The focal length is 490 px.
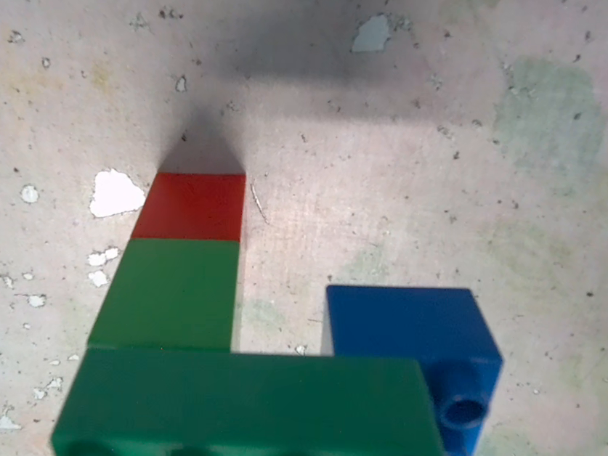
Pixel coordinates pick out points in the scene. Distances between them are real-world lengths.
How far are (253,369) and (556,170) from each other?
14.0cm

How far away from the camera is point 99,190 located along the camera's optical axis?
0.169 metres

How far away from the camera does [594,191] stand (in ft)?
0.606

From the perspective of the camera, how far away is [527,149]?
0.174 metres

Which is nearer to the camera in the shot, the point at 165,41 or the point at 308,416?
the point at 308,416

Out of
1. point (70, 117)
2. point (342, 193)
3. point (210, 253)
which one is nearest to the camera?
point (210, 253)

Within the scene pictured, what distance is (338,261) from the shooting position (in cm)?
19.3

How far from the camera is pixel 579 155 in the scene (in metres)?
0.177

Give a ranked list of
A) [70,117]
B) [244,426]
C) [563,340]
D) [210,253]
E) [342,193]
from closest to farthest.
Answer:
[244,426] < [210,253] < [70,117] < [342,193] < [563,340]

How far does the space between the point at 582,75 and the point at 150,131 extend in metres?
0.138

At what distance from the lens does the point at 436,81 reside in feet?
0.522

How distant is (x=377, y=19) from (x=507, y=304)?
12.0 centimetres

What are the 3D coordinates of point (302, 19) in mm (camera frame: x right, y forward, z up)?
(-1, 145, 59)

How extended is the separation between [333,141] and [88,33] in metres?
0.085

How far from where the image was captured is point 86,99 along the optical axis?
151 millimetres

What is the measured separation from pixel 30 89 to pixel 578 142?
18.1 cm

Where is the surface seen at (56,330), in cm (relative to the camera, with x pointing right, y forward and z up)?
(-10.8, 20.1, -4.1)

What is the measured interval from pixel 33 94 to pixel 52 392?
138mm

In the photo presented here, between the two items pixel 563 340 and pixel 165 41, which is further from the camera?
pixel 563 340

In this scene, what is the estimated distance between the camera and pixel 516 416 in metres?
0.244

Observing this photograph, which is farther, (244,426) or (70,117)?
(70,117)

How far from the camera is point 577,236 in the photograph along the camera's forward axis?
194mm

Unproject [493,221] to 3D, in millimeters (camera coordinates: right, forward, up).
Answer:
(66, 188, 3)
